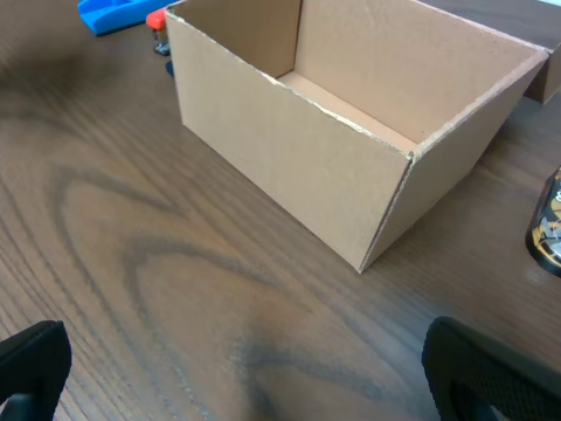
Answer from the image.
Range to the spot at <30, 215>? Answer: Maybe 250 millimetres.
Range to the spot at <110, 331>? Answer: Maybe 207 millimetres.
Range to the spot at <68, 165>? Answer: Maybe 282 millimetres.
